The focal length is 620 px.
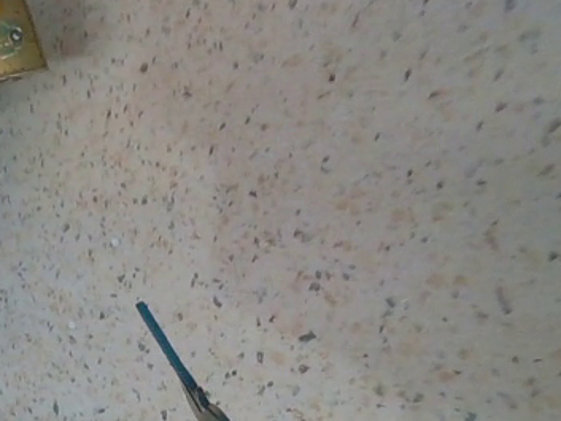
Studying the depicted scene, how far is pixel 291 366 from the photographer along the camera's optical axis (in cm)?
17.8

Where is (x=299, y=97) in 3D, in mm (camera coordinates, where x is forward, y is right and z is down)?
(181, 5, -32)

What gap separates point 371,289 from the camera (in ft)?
0.540

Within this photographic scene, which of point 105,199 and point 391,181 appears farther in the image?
point 105,199

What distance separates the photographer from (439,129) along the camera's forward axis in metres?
0.157

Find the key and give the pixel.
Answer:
(177, 361)

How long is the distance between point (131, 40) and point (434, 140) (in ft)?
0.395

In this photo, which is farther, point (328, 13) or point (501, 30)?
point (328, 13)

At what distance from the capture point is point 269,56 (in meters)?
0.188

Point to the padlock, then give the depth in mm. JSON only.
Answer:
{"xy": [0, 46], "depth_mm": 202}

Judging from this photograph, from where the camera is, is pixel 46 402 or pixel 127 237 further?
pixel 46 402

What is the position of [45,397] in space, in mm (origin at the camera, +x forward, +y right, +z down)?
(243, -96, 76)

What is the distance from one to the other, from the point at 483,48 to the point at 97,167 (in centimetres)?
14.2

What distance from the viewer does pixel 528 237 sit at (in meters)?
0.144

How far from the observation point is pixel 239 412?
187 millimetres

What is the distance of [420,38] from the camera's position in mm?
161

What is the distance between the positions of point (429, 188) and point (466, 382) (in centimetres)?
4.8

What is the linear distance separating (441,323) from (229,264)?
0.223 feet

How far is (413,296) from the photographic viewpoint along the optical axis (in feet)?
0.519
